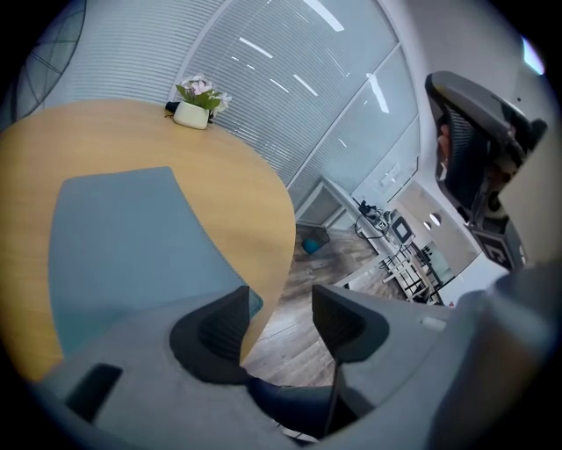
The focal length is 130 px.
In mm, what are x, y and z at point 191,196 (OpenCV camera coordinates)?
(-127, -37, 166)

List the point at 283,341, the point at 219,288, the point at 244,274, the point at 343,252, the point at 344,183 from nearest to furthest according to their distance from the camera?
the point at 219,288 < the point at 244,274 < the point at 283,341 < the point at 344,183 < the point at 343,252

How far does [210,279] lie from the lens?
0.347ft

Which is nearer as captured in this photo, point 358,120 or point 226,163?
point 226,163

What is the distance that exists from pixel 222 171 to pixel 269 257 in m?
0.211

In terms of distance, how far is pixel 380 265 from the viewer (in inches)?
106.23

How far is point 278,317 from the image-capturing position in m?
0.818

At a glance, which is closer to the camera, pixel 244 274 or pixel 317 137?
pixel 244 274

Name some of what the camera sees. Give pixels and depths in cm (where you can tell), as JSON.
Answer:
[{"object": "honey-orange table", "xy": [238, 177], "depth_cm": 28.6}, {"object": "notebook", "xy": [124, 238]}]

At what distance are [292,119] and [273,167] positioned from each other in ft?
1.337

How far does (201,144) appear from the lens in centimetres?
30.2

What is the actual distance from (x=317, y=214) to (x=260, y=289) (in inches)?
74.22

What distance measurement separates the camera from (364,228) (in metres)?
0.969

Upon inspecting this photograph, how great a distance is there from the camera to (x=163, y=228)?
108mm

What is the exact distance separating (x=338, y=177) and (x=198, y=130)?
1513 millimetres

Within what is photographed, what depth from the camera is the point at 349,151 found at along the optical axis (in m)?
1.242

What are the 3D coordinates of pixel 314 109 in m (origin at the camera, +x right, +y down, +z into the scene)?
(0.254, -0.848, 0.801)

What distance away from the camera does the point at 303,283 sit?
116.5 centimetres
